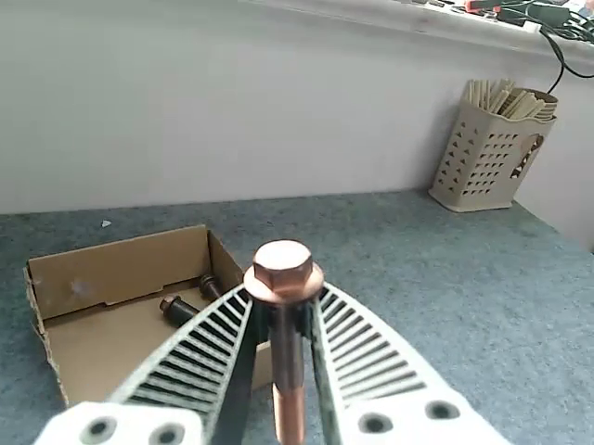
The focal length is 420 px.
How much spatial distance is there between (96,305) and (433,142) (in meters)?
0.52

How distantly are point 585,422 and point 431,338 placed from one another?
142 mm

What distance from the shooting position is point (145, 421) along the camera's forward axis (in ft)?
0.24

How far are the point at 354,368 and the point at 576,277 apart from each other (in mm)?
596

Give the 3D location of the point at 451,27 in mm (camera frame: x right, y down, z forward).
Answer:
(197, -250, 537)

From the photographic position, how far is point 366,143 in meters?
0.60

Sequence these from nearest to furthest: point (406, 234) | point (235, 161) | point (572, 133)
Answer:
point (235, 161) → point (406, 234) → point (572, 133)

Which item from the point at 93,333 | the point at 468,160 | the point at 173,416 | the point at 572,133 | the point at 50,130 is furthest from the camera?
the point at 572,133

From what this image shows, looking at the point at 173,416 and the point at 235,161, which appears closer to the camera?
the point at 173,416

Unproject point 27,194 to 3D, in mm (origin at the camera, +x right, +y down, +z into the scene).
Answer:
(-283, -30, 440)

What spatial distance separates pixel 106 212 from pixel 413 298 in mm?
357

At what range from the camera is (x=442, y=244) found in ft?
1.86

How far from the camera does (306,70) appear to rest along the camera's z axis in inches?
19.58

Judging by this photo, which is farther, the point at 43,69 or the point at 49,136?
the point at 49,136

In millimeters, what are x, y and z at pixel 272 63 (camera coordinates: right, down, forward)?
(-28, -180, 474)

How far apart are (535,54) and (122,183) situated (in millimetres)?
621

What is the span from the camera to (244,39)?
446 mm

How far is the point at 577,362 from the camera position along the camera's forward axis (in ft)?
1.39

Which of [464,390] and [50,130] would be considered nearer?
[464,390]

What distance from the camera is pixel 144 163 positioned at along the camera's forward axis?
1.563ft

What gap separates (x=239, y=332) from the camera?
10.5 cm

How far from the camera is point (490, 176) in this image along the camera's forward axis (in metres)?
0.64

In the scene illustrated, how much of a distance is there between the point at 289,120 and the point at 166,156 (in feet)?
0.51
